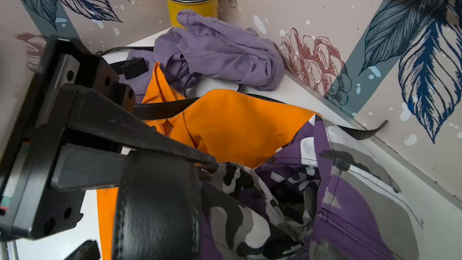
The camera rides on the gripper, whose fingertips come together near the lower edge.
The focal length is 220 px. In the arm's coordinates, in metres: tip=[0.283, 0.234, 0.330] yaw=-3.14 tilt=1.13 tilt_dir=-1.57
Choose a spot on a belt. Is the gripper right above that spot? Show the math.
Belt: pixel (156, 213)
Spot straight below the gripper: (206, 250)
Error right in the picture ~ -0.021 m
Error up in the picture ~ 0.010 m
Picture right, in the arm's axes = (cos(yaw), sin(yaw)) = (cos(-3.14), sin(-3.14)) = (-1.000, -0.002)
Picture up, in the arm's axes = (-sin(yaw), cos(yaw)) = (0.002, -1.000)
Move = error right * picture right + error up * picture up = -0.021 * (-1.000, -0.002) + 0.010 * (0.002, -1.000) = (0.021, -0.010) m
Goal = tip + move = (0.283, 0.234) + (0.021, -0.010) = (0.304, 0.224) m
Distance to move = sqrt(0.021**2 + (-0.010)**2) = 0.023 m
Lined up (within 0.02 m)? 0.023 >= 0.02, so no
